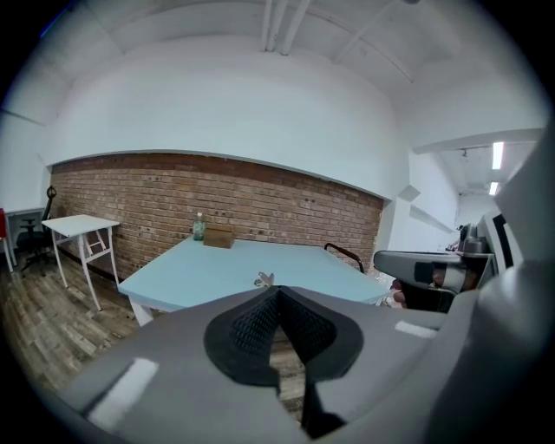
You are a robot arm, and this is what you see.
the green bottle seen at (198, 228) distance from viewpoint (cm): 85.4
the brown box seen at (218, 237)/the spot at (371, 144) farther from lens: spot at (371, 144)
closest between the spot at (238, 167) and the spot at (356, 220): spot at (238, 167)
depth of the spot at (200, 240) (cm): 87.6
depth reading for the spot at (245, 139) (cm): 88.8
